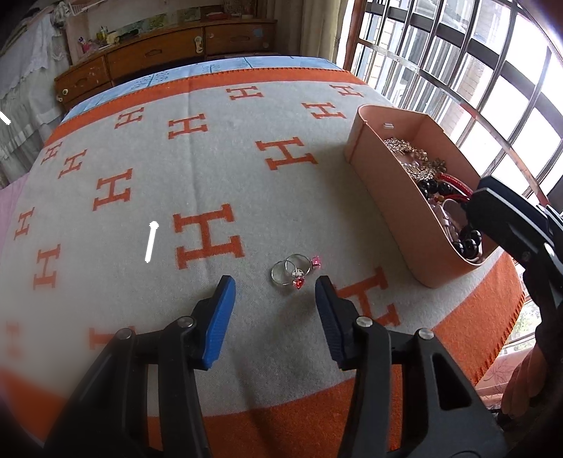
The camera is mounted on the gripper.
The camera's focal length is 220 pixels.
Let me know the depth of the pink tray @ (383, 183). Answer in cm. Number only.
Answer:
15.6
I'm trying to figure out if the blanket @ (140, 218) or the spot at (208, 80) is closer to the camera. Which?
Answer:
blanket @ (140, 218)
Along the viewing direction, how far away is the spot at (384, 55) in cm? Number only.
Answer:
54.9
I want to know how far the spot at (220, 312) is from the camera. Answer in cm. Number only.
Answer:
8.9
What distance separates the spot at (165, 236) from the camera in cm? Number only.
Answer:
14.2
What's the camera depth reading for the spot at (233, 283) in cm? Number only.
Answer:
12.1
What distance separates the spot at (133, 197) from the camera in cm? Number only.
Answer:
15.8
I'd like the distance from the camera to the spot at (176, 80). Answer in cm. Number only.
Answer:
30.3
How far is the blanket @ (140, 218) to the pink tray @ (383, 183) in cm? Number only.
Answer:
19.6
